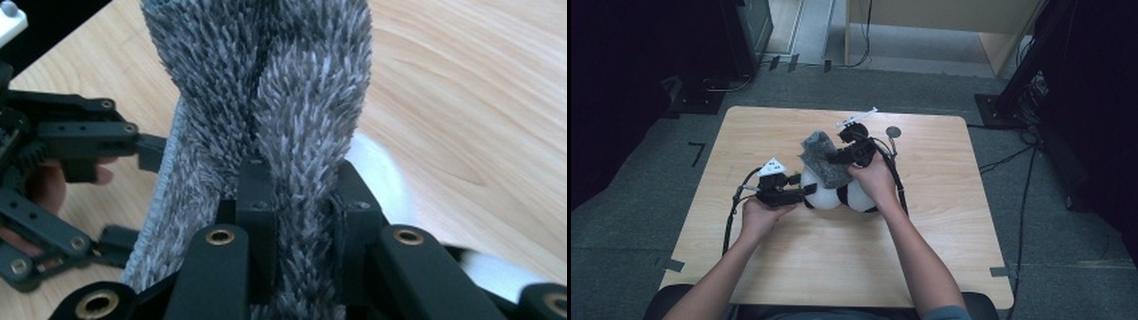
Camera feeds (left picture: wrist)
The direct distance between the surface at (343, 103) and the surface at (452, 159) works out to 18 cm.
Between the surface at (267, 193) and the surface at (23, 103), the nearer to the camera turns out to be the surface at (267, 193).
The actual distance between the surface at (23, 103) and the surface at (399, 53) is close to 26 cm.
